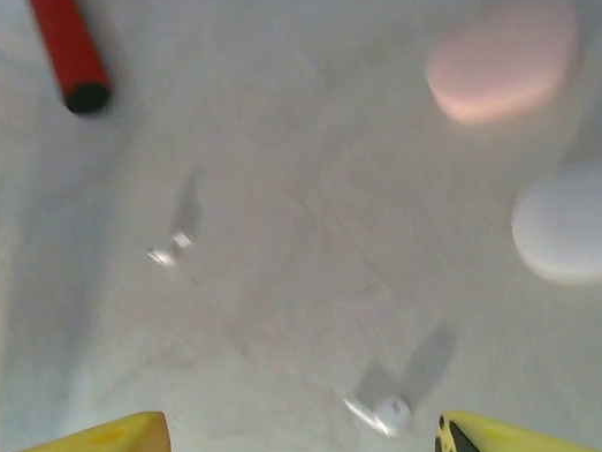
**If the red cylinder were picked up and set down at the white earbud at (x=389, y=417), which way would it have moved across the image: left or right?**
right

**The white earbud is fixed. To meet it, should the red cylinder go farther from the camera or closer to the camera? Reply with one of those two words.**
closer

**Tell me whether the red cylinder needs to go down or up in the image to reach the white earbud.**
down

